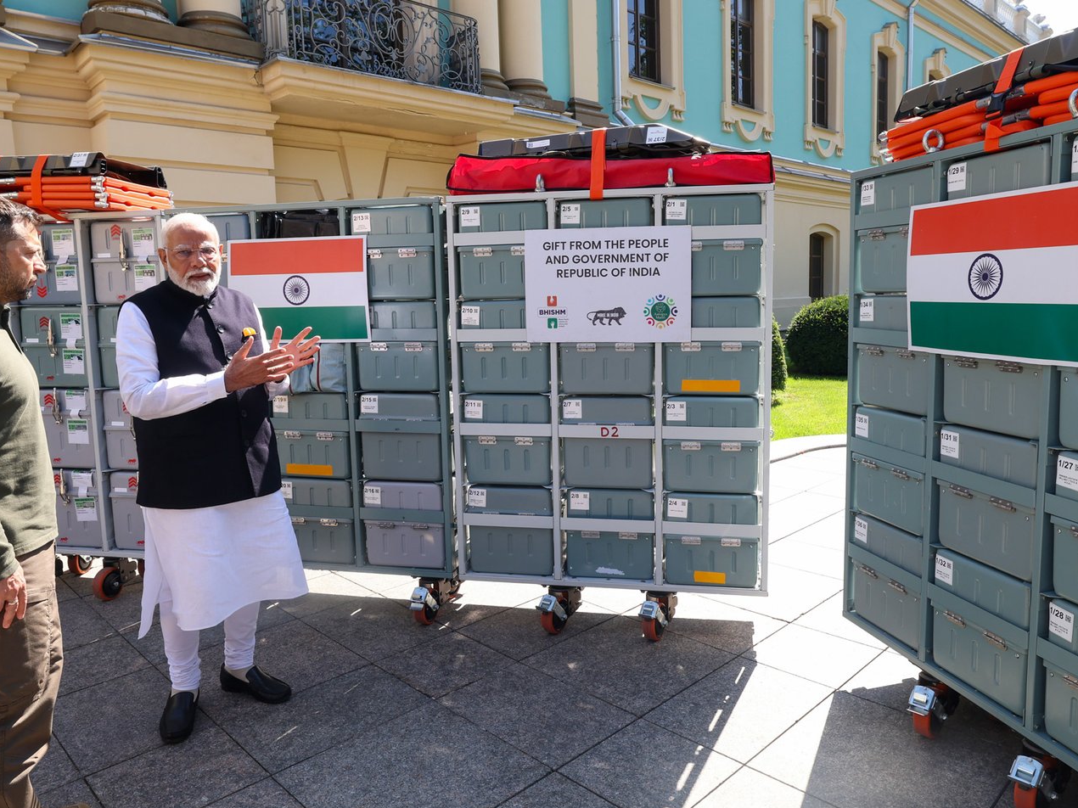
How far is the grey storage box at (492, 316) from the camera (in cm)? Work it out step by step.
Opposite edges: (458, 315), (525, 313)
Physical span ≈ 38.2 cm
Span in the image = √((525 − 458)² + (315 − 313)²) = 67 px
Focal length ≈ 870 px
Depth = focal length × physical span ÷ span in the image = 870 × 38.2 ÷ 67 = 496.0 cm
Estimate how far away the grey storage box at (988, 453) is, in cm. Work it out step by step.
Opposite edges: (938, 442), (1038, 466)
Physical span ≈ 40.1 cm
Span in the image = √((1038 − 938)² + (466 − 442)²) = 103 px
Depth = focal length × physical span ÷ span in the image = 870 × 40.1 ÷ 103 = 338.7 cm
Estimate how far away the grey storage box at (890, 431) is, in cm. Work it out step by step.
Opposite edges: (853, 420), (927, 439)
Physical span ≈ 35.1 cm
Span in the image = √((927 − 853)² + (439 − 420)²) = 76 px
Depth = focal length × physical span ÷ span in the image = 870 × 35.1 ÷ 76 = 401.8 cm
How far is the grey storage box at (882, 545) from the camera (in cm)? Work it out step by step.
Opposite edges: (850, 522), (923, 560)
Physical span ≈ 38.3 cm
Span in the image = √((923 − 850)² + (560 − 522)²) = 82 px
Depth = focal length × physical span ÷ span in the image = 870 × 38.3 ÷ 82 = 406.4 cm
